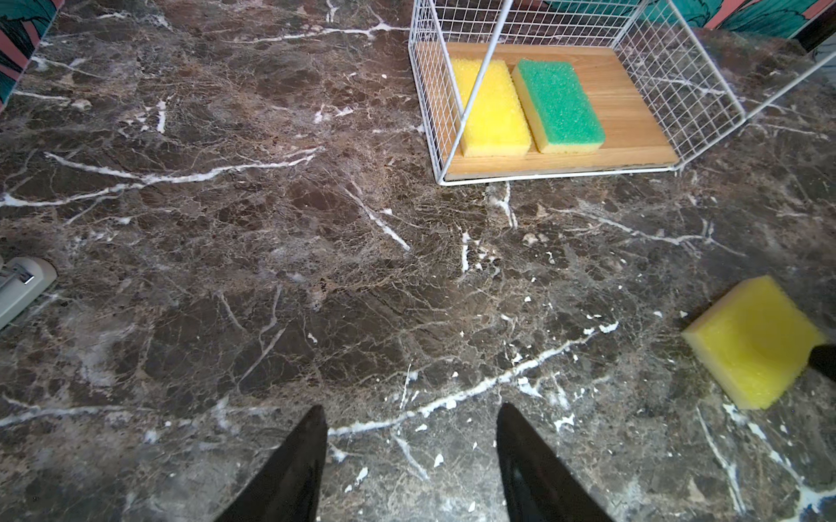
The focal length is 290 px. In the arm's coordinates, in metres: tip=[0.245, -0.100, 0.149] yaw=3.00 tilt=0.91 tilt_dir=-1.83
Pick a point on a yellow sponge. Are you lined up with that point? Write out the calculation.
Yellow sponge: at (753, 338)
Going straight down, the gripper lands at: (378, 407)
Error right in the image ≈ 0.331 m
Error up in the image ≈ 0.047 m
Image right, in the arm's axes = (cos(yaw), sin(yaw)) = (cos(3.00), sin(3.00)) = (-0.990, 0.141)
Image up, in the arm's axes = (-sin(yaw), cos(yaw)) = (-0.141, -0.990)
Move = error right * image right + error up * image up = 0.331 * (-0.990, 0.141) + 0.047 * (-0.141, -0.990) = (-0.334, 0.000) m
Goal = tip + move = (0.245, -0.100) + (-0.334, 0.000) = (-0.089, -0.100) m
Length of the move = sqrt((-0.334)^2 + 0.000^2) = 0.334 m
Lined up (within 0.02 m)? 0.334 >= 0.02, so no
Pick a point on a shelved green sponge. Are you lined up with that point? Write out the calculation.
Shelved green sponge: at (567, 129)
Going straight down, the gripper lands at: (378, 407)
Error right in the image ≈ 0.191 m
Error up in the image ≈ 0.248 m
Image right, in the arm's axes = (cos(yaw), sin(yaw)) = (cos(3.00), sin(3.00)) = (-0.990, 0.141)
Image up, in the arm's axes = (-sin(yaw), cos(yaw)) = (-0.141, -0.990)
Move = error right * image right + error up * image up = 0.191 * (-0.990, 0.141) + 0.248 * (-0.141, -0.990) = (-0.224, -0.219) m
Goal = tip + move = (0.245, -0.100) + (-0.224, -0.219) = (0.021, -0.319) m
Length of the move = sqrt((-0.224)^2 + (-0.219)^2) = 0.313 m
Lined up (within 0.02 m)? 0.313 >= 0.02, so no
